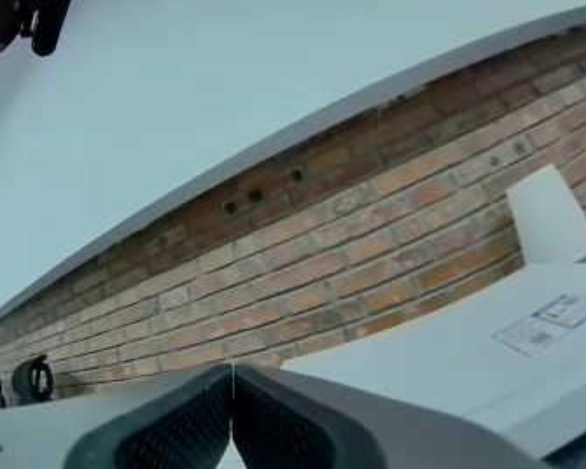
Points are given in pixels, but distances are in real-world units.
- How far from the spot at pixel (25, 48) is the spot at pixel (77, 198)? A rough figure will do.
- 57 inches
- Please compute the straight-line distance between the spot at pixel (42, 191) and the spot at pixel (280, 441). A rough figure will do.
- 45 inches
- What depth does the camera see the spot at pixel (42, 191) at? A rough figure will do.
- 28 inches
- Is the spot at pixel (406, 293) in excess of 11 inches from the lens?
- yes
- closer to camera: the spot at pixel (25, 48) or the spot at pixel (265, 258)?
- the spot at pixel (265, 258)
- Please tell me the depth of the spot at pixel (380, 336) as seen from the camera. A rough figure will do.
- 16 inches
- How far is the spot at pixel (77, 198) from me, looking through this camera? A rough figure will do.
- 26 inches
